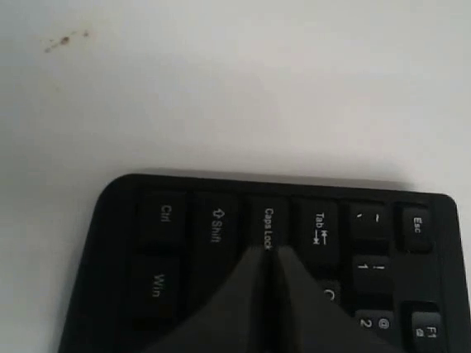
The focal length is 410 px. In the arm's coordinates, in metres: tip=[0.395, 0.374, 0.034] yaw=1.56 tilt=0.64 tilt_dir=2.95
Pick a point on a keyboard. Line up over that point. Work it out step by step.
Keyboard: pixel (168, 239)
Going straight down, the gripper lands at: (251, 295)
Error right in the picture ≈ -0.032 m
Error up in the picture ≈ 0.019 m
Picture right, in the arm's axes = (cos(yaw), sin(yaw)) = (cos(1.56), sin(1.56)) = (0.011, 1.000)
Picture up, in the arm's axes = (-sin(yaw), cos(yaw)) = (-1.000, 0.011)
Move = error right × picture right + error up × picture up = -0.032 × (0.011, 1.000) + 0.019 × (-1.000, 0.011) = (-0.019, -0.032) m
Goal = tip + move = (0.395, 0.374) + (-0.019, -0.032) = (0.376, 0.342) m
Distance to move = √((-0.019)² + (-0.032)²) = 0.037 m
Lined up already (within 0.02 m)? 0.037 ≥ 0.02, so no
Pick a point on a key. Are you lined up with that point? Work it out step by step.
Key: pixel (318, 245)
Going straight down, the gripper lands at: (251, 295)
Error right in the picture ≈ 0.022 m
Error up in the picture ≈ 0.017 m
Picture right, in the arm's axes = (cos(yaw), sin(yaw)) = (cos(1.56), sin(1.56)) = (0.011, 1.000)
Picture up, in the arm's axes = (-sin(yaw), cos(yaw)) = (-1.000, 0.011)
Move = error right × picture right + error up × picture up = 0.022 × (0.011, 1.000) + 0.017 × (-1.000, 0.011) = (-0.017, 0.022) m
Goal = tip + move = (0.395, 0.374) + (-0.017, 0.022) = (0.378, 0.396) m
Distance to move = √((-0.017)² + 0.022²) = 0.028 m
Lined up (within 0.02 m)? 0.028 ≥ 0.02, so no
